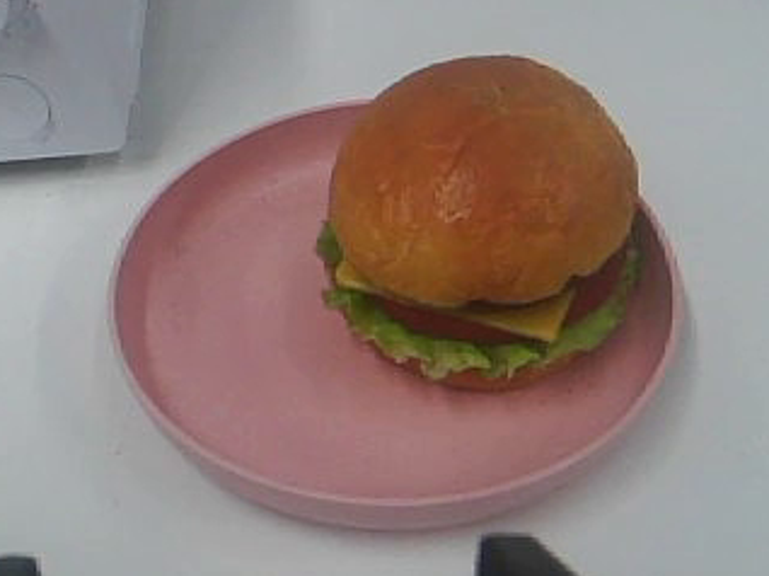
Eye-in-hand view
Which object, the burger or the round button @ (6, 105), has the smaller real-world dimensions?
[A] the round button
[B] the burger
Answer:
[A]
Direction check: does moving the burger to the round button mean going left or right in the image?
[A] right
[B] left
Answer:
[B]
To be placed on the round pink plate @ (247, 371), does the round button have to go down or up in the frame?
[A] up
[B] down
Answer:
[B]
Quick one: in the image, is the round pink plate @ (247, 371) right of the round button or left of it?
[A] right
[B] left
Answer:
[A]
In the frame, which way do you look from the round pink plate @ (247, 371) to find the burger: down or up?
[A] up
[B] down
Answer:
[A]
